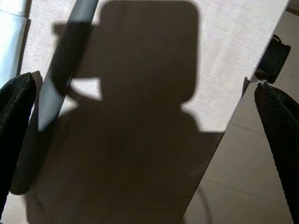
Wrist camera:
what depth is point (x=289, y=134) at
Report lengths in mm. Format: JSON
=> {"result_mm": 97}
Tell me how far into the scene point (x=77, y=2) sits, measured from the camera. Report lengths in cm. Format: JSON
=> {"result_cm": 12.7}
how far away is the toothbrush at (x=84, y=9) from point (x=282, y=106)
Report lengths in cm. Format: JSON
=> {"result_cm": 8.9}
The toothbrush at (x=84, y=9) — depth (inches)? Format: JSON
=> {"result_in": 5.0}
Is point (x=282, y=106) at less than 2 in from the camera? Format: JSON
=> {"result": false}
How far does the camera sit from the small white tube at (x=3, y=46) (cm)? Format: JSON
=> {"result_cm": 11.7}
